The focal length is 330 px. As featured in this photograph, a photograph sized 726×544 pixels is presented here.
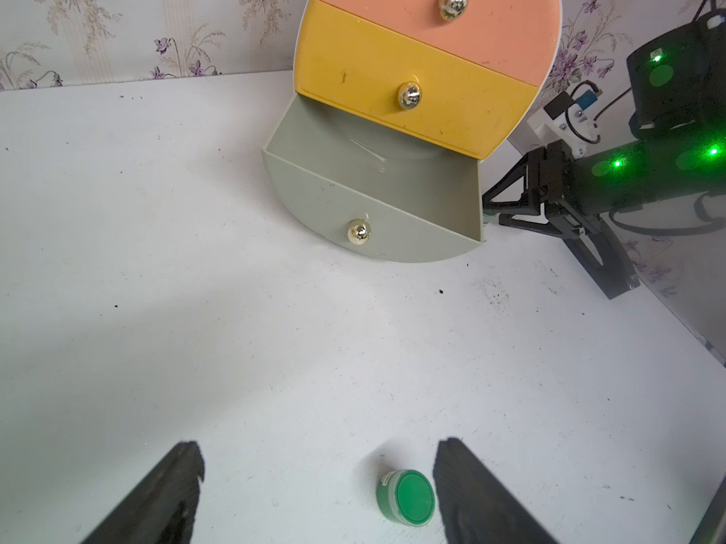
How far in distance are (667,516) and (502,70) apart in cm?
42.6

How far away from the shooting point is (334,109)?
381 millimetres

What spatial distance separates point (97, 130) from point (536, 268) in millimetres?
568

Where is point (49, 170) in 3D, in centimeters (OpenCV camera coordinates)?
(-31.8, -9.7, 29.9)

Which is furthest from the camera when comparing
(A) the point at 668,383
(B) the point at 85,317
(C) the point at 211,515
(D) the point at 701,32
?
(A) the point at 668,383

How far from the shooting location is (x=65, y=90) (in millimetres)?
349

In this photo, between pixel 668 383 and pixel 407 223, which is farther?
pixel 668 383

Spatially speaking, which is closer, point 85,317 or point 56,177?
point 85,317

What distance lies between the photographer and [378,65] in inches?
12.22

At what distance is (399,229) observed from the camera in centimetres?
32.0

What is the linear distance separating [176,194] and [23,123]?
177 millimetres

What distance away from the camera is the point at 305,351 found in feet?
1.016

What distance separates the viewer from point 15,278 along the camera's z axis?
0.806 feet

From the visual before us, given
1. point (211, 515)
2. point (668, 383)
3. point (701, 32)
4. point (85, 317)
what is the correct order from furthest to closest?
point (668, 383), point (701, 32), point (85, 317), point (211, 515)

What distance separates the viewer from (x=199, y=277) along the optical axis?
30.5 centimetres

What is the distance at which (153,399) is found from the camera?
24.5cm

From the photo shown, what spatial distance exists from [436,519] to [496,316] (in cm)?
21.4

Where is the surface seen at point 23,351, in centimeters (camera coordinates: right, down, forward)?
(-26.2, 5.8, 22.6)

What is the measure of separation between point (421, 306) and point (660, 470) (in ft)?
0.940

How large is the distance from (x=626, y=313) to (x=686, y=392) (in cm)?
10.1

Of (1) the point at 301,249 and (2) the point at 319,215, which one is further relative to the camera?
(1) the point at 301,249

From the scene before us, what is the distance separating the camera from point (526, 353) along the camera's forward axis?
1.322 ft

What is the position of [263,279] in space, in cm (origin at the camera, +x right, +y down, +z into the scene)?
(-10.2, 0.7, 32.9)
